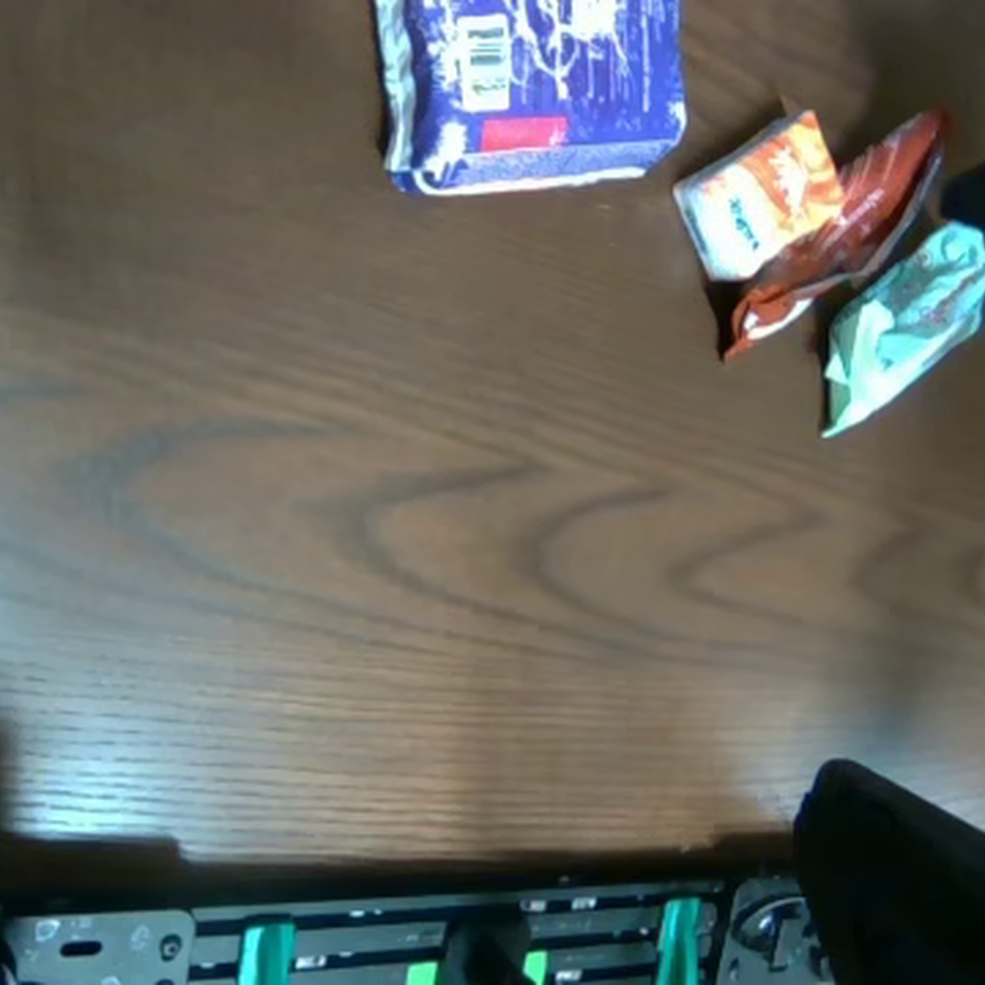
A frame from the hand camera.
Ignoring left-right and up-down, how far ahead of the fingers along the gripper's pointing direction is the purple packet at <537, 94>? Round it.
0.31 metres
To get the tool pointing straight at the purple packet at <537, 94>, which way do I go and by how much? Round it.
right: 0.07 metres, up: 0.06 metres
Must the jaws be moved left so they line up with the barcode at <493, 56>? True or false?
false
What depth does the camera see the barcode at <493, 56> at? Round it.
0.34 metres
